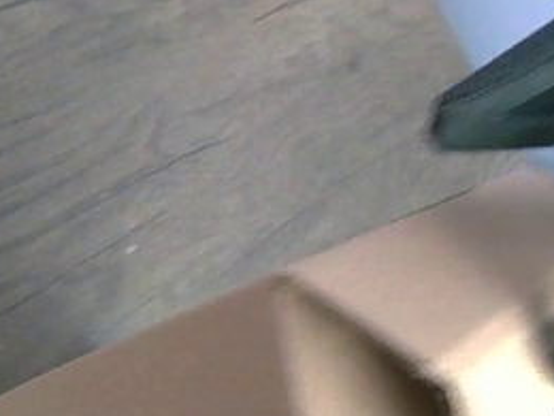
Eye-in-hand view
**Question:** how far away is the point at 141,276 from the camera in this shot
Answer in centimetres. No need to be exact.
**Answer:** 39

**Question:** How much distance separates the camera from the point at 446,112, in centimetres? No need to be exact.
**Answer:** 18

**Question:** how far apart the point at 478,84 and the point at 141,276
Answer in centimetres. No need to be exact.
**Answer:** 24

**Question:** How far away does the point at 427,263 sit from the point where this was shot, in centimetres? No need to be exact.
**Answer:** 16

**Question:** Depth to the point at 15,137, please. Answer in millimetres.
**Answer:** 365

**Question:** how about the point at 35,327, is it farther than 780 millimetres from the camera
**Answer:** No

